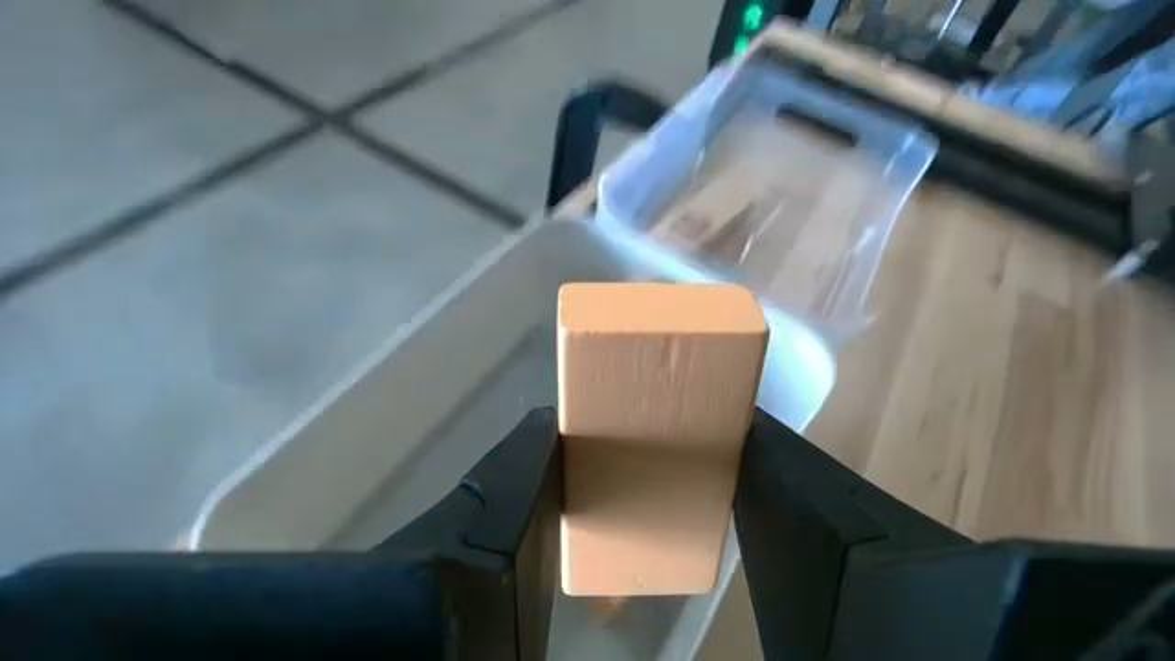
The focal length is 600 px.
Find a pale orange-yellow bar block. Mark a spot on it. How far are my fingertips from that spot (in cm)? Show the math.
Where the fingertips would meet: at (646, 440), depth ~ 11.0 cm
Pale orange-yellow bar block: at (663, 342), depth ~ 8.4 cm
Ahead = object depth - fingertip depth = 8.4 - 11.0 = -2.6 cm
Right of the fingertips ~ 0.0 cm
Down from the fingertips ~ -1.8 cm
Distance = sqrt(ahead**2 + right**2 + down**2) = sqrt((-2.6)**2 + 0.0**2 + (-1.8)**2) = 3.2 cm
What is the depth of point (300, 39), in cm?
211.6
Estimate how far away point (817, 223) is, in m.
0.409
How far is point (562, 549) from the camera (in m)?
0.104
